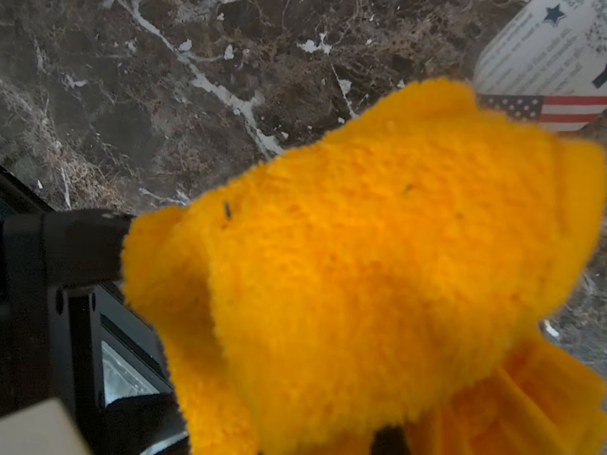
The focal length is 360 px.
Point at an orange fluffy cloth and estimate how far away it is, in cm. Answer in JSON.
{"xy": [344, 293], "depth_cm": 6.5}
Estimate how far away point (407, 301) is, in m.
0.066
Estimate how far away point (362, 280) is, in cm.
6.5
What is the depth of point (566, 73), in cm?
16.5
